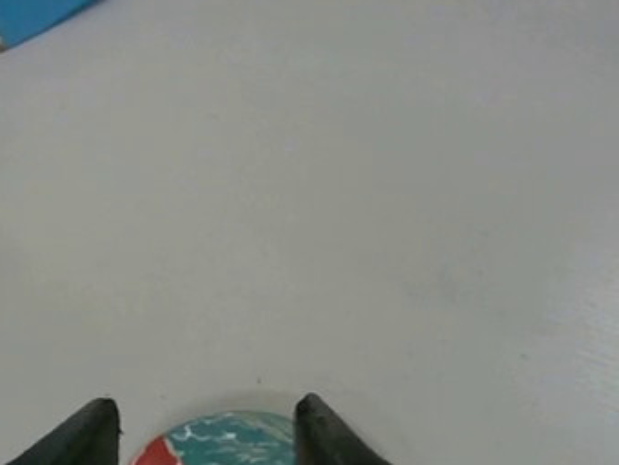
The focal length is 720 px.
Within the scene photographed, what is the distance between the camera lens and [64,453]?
0.100 metres

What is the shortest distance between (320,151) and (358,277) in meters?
0.096

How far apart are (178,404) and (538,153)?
0.279 meters

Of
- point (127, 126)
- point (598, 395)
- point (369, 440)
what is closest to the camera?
point (598, 395)

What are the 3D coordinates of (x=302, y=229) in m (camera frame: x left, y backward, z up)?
(0.006, -0.491, 0.001)

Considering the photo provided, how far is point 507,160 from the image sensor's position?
1.511 ft

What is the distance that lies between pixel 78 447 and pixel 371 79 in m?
0.439

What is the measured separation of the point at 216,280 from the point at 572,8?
11.24 inches

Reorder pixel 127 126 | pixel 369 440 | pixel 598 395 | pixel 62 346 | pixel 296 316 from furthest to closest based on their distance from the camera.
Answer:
pixel 127 126, pixel 62 346, pixel 296 316, pixel 369 440, pixel 598 395

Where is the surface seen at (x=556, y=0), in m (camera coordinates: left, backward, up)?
(-0.154, -0.489, 0.144)

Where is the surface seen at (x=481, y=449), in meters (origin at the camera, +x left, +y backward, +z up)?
(-0.097, -0.406, -0.123)

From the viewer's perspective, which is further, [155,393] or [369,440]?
[155,393]

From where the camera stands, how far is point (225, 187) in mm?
524

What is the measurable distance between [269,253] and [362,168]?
0.084m

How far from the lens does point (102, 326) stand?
52.0cm

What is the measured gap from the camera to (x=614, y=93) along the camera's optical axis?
0.454 meters

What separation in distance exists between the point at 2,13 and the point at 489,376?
0.554m

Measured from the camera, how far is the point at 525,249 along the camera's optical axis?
1.435 ft

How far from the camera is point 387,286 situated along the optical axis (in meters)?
0.458

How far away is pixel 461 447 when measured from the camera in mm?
410

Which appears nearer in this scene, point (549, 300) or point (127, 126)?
point (549, 300)

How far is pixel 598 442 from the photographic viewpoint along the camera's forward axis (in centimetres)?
38.8

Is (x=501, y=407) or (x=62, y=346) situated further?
(x=62, y=346)
